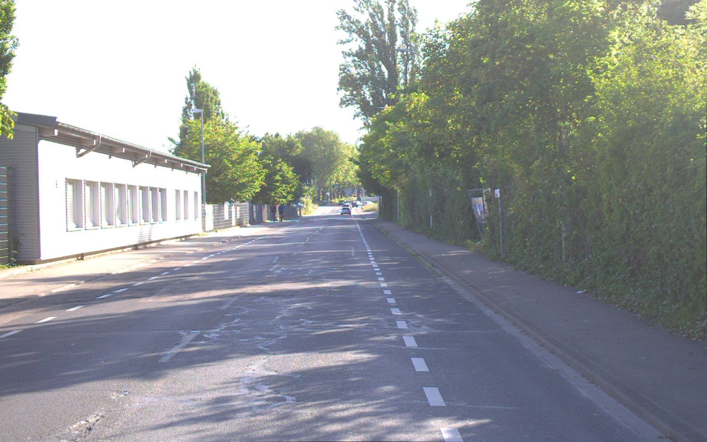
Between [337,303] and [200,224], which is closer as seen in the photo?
[337,303]

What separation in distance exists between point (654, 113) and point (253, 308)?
20.6ft

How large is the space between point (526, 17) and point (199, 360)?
11.6 m

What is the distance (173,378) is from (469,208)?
34.9 meters

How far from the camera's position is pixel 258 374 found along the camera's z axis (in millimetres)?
11276

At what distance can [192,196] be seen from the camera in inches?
2352

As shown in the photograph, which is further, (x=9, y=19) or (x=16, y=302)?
(x=9, y=19)

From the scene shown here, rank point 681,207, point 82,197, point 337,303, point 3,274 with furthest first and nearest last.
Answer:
point 82,197
point 3,274
point 337,303
point 681,207

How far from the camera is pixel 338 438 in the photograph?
8136mm

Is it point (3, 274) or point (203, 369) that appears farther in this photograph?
point (3, 274)

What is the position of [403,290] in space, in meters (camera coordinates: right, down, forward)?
(0.88, 1.24, 21.24)

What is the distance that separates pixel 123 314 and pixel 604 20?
376 inches

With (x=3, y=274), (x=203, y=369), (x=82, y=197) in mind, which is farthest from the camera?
(x=82, y=197)

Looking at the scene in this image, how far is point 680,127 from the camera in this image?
14.8 m

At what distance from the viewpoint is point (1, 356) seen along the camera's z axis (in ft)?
42.5

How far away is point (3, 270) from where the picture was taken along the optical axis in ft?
93.7

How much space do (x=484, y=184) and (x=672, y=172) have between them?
1144 inches

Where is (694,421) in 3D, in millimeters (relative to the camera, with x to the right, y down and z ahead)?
(2367, 1407, 8700)

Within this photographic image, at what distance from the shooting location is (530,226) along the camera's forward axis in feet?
94.5

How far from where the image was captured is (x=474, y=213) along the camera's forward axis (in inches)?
1754

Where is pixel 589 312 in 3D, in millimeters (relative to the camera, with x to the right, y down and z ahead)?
(3142, 1261, 16618)

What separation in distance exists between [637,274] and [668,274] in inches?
69.6

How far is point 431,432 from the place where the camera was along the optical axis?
329 inches
